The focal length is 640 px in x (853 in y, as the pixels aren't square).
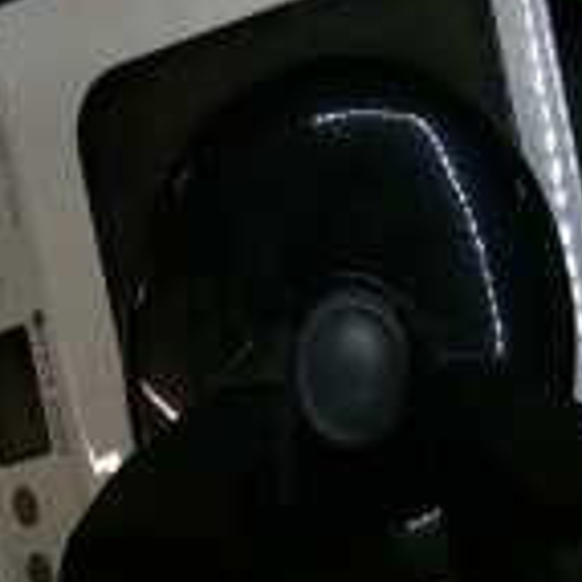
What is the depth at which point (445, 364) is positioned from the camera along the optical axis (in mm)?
114

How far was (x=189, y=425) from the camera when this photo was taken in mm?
98

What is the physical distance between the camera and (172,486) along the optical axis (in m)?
0.084

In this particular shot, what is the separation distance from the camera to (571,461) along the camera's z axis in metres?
0.081

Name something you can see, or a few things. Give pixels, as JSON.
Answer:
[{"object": "pot lid", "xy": [347, 266]}, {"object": "white kitchen scale", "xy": [42, 205]}]

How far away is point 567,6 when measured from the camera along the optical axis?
0.673 feet
